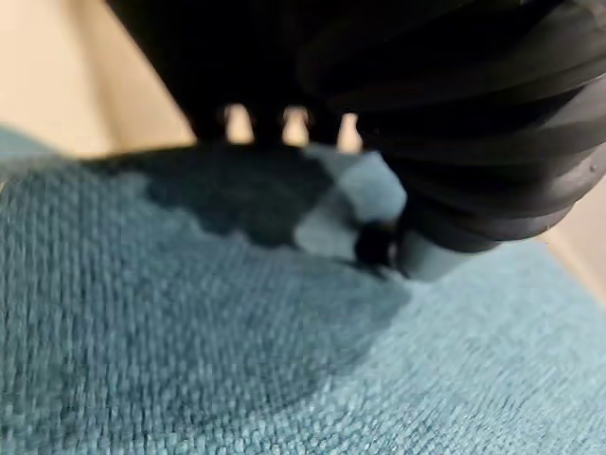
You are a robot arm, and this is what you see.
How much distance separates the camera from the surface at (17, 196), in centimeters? 8.4 centimeters, roughly.
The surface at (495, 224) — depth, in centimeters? That's 6.5 centimeters.
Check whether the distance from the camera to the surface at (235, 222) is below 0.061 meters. no
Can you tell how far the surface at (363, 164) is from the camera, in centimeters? It's roughly 13.9 centimeters from the lens.
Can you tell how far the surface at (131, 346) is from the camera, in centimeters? Depth: 7.0 centimeters.
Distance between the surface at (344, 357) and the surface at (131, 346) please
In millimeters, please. roughly 54 millimeters
